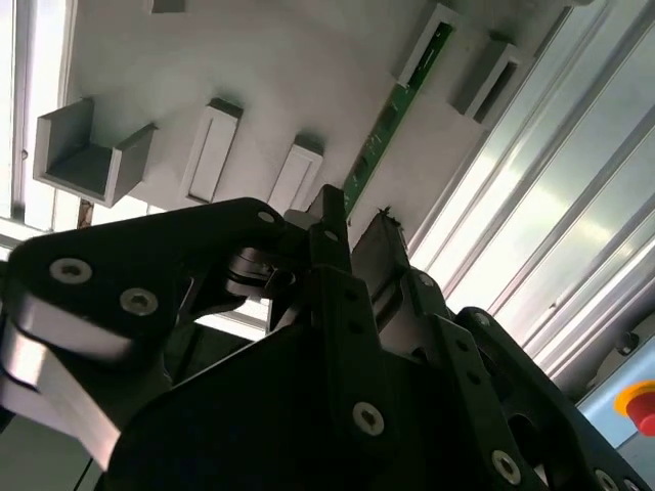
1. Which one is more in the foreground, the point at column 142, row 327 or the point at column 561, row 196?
the point at column 142, row 327
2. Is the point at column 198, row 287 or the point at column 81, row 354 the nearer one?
the point at column 81, row 354
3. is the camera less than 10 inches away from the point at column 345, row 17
yes
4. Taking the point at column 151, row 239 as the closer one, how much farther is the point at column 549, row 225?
6.7 inches
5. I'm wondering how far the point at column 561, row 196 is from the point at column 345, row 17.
6.5 inches
